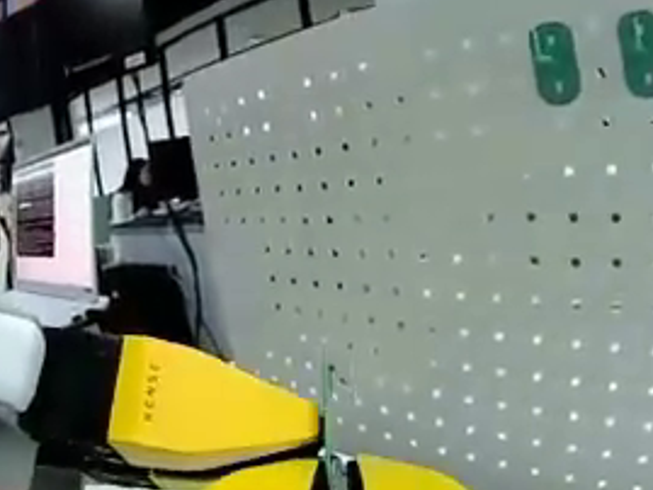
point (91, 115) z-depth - 5509 millimetres.
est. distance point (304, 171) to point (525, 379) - 220 millimetres.
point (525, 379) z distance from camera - 306 millimetres.
